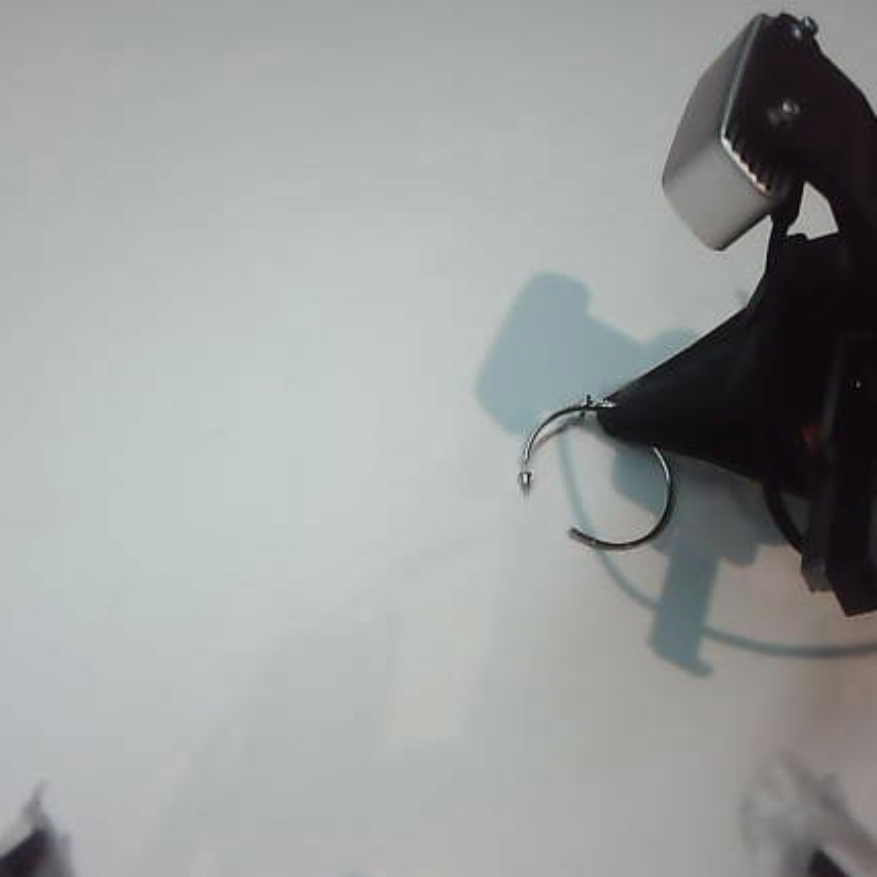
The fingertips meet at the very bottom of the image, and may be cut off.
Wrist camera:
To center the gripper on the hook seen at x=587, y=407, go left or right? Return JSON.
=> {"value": "right"}
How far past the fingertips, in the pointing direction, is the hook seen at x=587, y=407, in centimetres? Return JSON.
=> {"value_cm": 24.1}
